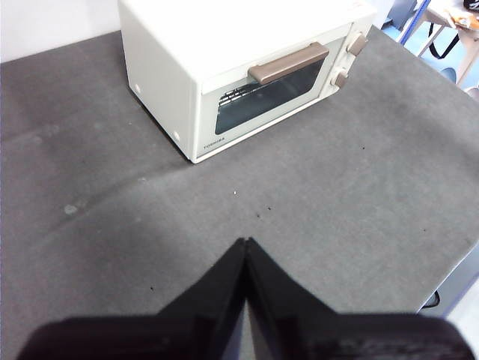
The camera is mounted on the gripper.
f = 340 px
**How far is the oven seen at (247,67) from the end of the gripper fingers? Roughly is fine.**
37 cm in a straight line.

